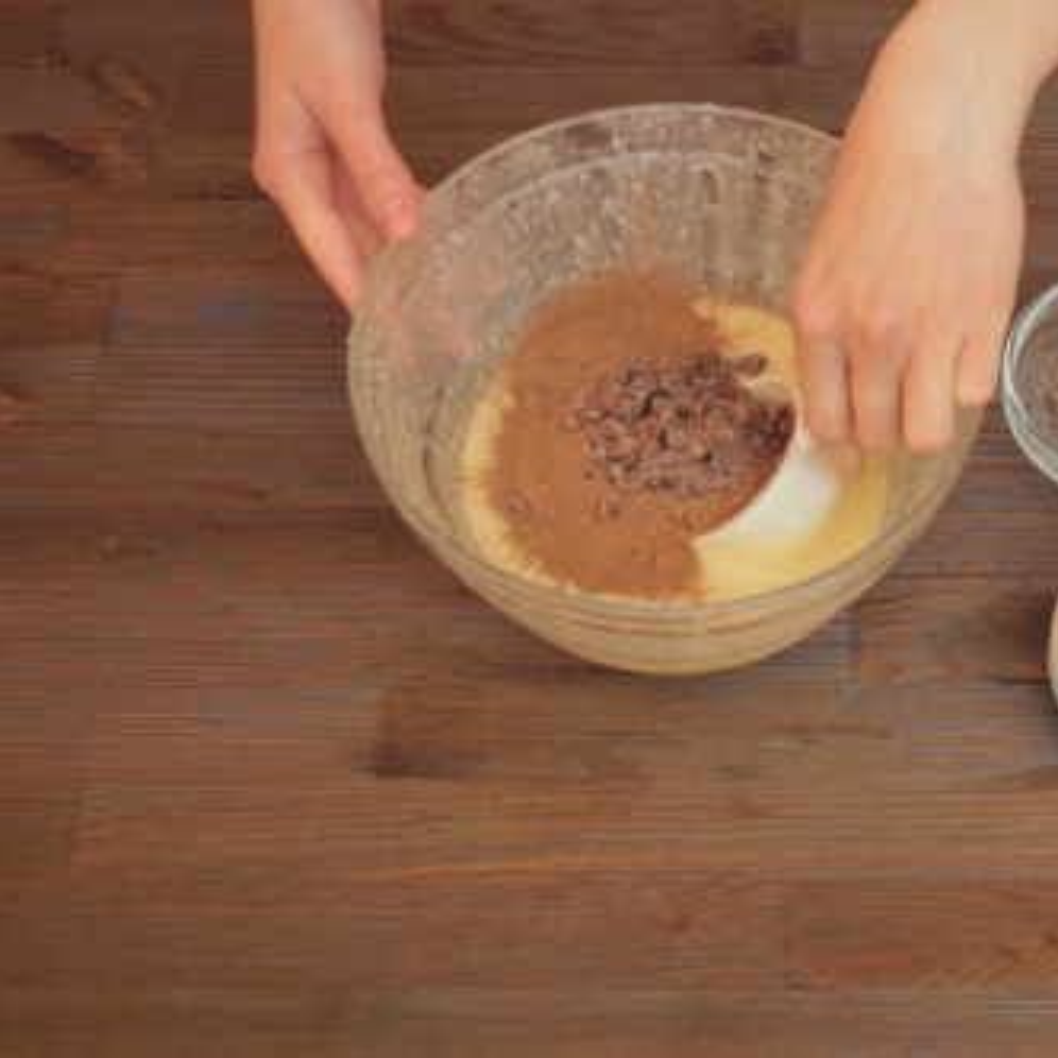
Relative to the camera, the clear glass bowl seen at [556, 240] sits at a depth of 766 mm.
The straight-line distance between the surface at [638, 552] and the clear glass bowl seen at [556, 240] is 142 mm.
As far as I can tell, the surface at [638, 552] is 698 mm from the camera.
The surface at [511, 852] is at a depth of 698 mm.
The surface at [775, 900] and the surface at [511, 852] are 94 mm apart.
The photo places the surface at [511, 371] at a depth of 762 mm.
